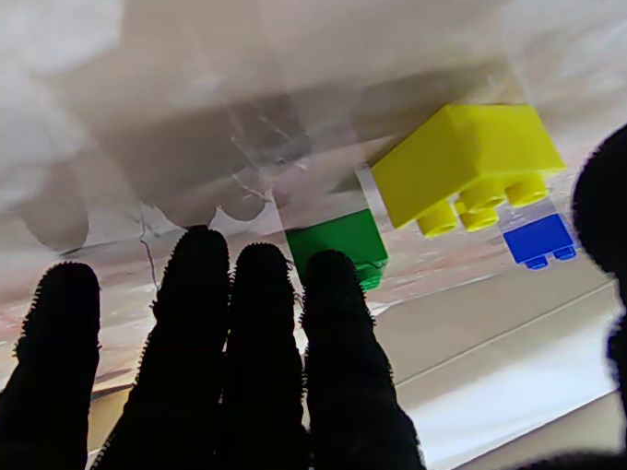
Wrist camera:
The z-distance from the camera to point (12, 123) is 78 millimeters.
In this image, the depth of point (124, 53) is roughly 72 millimeters.
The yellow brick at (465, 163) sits 119 millimeters from the camera.
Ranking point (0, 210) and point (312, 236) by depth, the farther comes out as point (312, 236).
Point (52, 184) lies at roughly 100 millimeters from the camera.
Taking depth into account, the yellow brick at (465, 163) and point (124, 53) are 79 millimeters apart.
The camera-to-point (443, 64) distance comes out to 105 millimeters.
